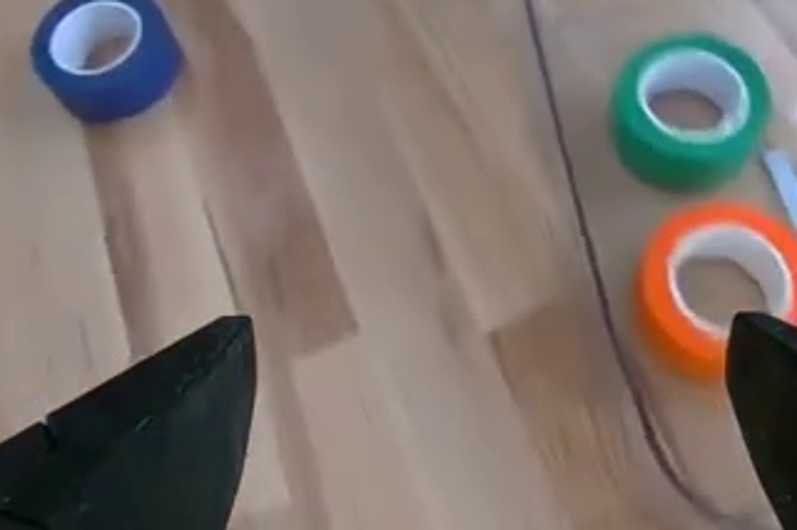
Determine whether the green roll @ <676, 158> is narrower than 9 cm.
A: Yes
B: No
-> A
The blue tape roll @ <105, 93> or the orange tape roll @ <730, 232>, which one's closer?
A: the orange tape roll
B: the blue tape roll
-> A
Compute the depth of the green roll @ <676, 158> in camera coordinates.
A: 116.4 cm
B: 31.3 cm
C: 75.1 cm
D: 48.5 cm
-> B
